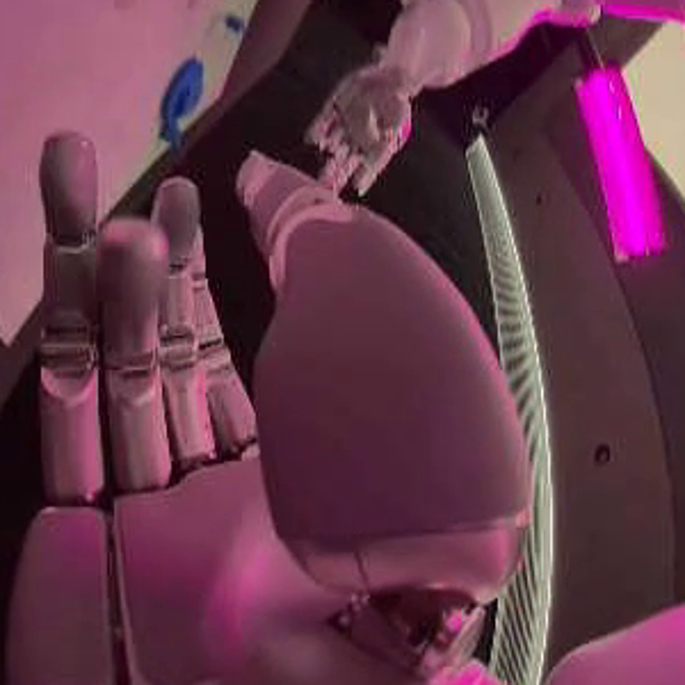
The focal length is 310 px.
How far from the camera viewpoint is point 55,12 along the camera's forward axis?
5.9 cm

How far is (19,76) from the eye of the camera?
0.06m

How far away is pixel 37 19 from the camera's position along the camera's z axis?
0.05 m

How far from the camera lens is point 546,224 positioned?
1.89m

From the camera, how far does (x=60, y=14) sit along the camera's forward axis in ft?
0.20

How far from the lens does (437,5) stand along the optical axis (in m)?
0.26

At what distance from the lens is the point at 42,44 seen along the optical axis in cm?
6.2
